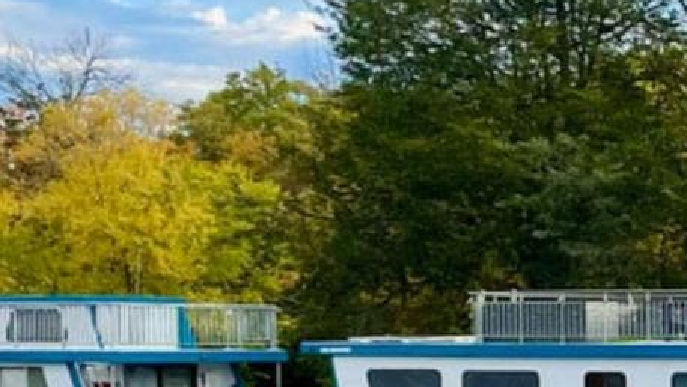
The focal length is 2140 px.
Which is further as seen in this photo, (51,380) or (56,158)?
(56,158)

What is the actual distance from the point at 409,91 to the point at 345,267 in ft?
13.6

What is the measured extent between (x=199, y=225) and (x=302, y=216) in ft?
7.87

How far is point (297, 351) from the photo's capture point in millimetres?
52114

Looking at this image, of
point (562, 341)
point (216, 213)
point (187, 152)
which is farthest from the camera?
point (187, 152)

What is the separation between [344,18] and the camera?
4843 centimetres

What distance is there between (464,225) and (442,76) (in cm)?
339

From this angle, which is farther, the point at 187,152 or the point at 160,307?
the point at 187,152

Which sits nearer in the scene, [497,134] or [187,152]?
[497,134]

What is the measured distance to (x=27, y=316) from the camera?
39555mm

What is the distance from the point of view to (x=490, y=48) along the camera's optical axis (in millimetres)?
47064

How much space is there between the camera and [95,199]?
50026 millimetres

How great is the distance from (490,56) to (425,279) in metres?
5.17

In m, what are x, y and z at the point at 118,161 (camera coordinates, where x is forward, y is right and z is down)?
(50.88, -5.33, -0.75)

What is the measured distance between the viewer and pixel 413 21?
4722cm

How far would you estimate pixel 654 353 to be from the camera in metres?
33.8

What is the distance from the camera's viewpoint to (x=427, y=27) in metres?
47.2

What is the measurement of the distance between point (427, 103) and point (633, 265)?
618 centimetres

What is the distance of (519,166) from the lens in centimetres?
4424

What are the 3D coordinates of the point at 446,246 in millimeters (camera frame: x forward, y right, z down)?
(45952, 2217, 1133)

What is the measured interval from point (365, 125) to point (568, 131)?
4.50 meters

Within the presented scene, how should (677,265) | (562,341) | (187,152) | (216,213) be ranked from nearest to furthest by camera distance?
(562,341) → (677,265) → (216,213) → (187,152)

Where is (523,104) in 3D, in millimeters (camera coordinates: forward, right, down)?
(46946, 3957, -1955)
